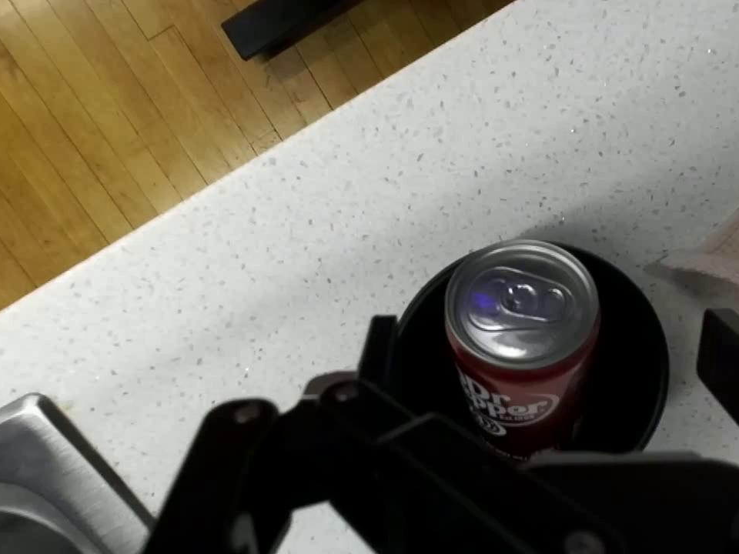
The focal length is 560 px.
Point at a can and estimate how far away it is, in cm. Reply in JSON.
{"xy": [525, 384], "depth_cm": 20.5}
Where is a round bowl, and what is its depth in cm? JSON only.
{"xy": [634, 362], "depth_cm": 25.2}
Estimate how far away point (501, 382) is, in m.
0.206
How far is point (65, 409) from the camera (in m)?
0.291
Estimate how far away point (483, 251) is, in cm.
21.5
